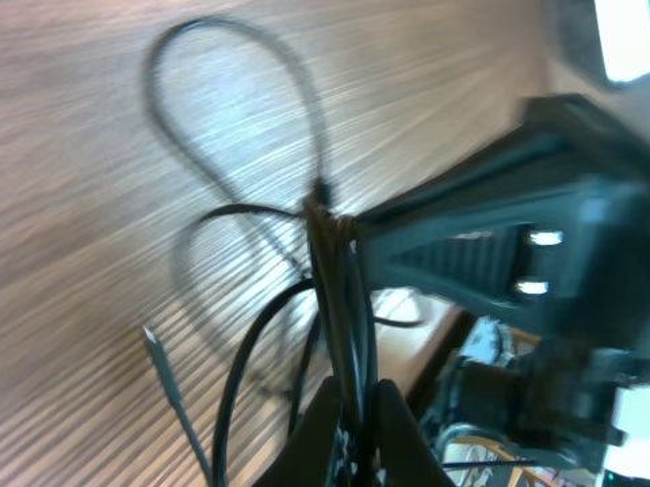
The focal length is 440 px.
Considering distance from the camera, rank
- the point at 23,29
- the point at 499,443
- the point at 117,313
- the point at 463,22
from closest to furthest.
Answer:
the point at 23,29
the point at 117,313
the point at 499,443
the point at 463,22

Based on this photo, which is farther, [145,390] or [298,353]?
[298,353]

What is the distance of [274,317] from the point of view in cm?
28.8

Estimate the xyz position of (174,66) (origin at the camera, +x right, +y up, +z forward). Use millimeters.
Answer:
(-77, 90, 231)

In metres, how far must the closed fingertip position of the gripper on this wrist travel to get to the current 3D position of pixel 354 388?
0.013

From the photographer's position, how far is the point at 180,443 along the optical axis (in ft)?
0.802

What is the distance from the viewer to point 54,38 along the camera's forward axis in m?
0.193

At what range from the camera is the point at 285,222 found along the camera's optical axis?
0.291m

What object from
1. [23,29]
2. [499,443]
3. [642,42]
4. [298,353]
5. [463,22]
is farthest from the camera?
[463,22]

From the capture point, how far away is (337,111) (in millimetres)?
323

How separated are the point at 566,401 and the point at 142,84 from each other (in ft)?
1.202

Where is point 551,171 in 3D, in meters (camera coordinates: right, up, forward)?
(0.067, 0.021, 0.124)

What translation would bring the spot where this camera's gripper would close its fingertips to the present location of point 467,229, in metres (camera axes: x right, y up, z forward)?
(0.037, 0.038, 0.039)

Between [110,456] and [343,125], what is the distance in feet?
0.817

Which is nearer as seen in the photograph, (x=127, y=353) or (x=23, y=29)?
(x=23, y=29)

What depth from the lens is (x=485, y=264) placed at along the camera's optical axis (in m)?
0.143

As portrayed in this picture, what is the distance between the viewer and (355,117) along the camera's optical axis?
1.109 feet

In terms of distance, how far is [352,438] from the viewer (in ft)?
0.267

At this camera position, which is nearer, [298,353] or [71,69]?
[71,69]

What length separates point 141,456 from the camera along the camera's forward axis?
0.229 metres

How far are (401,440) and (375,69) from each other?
1.104 feet

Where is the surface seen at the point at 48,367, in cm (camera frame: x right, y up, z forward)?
(-11.8, -5.3, 19.7)

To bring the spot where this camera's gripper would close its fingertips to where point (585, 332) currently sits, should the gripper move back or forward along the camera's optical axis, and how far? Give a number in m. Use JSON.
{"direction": "forward", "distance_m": 0.044}

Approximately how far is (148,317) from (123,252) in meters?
0.035

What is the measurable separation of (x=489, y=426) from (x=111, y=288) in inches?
13.31

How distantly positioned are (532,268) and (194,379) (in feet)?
0.624

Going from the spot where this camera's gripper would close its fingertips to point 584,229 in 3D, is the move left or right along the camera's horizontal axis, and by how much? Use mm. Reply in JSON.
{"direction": "right", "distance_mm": 70}
